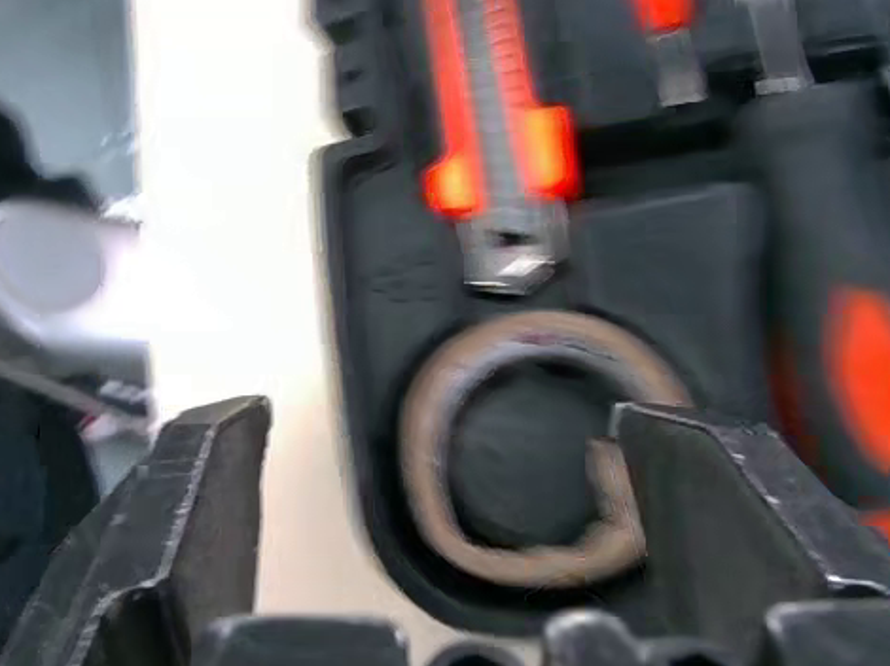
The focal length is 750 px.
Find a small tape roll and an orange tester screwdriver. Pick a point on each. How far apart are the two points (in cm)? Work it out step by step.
Small tape roll: pixel (557, 337), depth ≈ 13.8 cm
Orange tester screwdriver: pixel (506, 173), depth ≈ 15.7 cm
Gap across the image ≈ 3.7 cm
Depth gap = 15.7 − 13.8 = 1.9 cm
Distance = √(gap across the image² + depth gap²) = √(3.7² + 1.9²) = 4.2 cm
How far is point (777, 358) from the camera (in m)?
0.134
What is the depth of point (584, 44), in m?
0.164
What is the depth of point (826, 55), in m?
0.151
